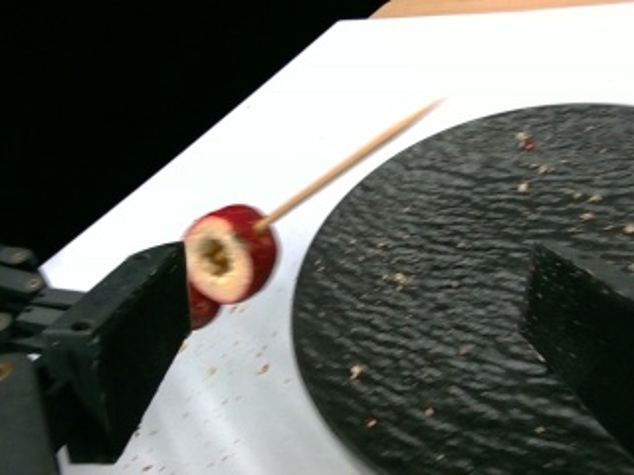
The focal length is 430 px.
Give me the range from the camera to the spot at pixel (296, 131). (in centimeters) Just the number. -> 40.7
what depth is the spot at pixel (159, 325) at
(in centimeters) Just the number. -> 8.2
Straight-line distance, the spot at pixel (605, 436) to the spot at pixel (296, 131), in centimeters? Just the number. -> 33.7
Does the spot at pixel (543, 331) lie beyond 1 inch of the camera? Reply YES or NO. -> YES
